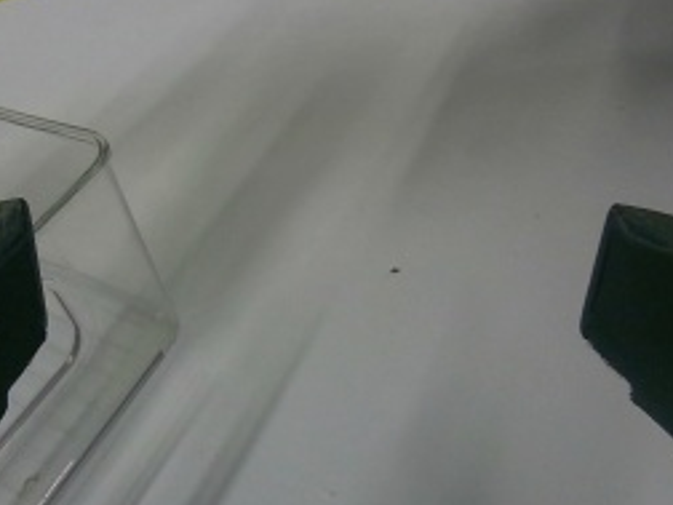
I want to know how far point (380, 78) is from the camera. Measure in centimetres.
around 28.8 cm
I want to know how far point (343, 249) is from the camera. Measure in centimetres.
around 21.1 cm
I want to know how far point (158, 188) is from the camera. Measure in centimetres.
around 24.2 cm
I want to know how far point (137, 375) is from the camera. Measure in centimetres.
around 17.9 cm
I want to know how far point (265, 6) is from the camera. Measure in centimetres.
around 35.8 cm
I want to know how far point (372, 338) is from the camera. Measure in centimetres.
around 18.4 cm
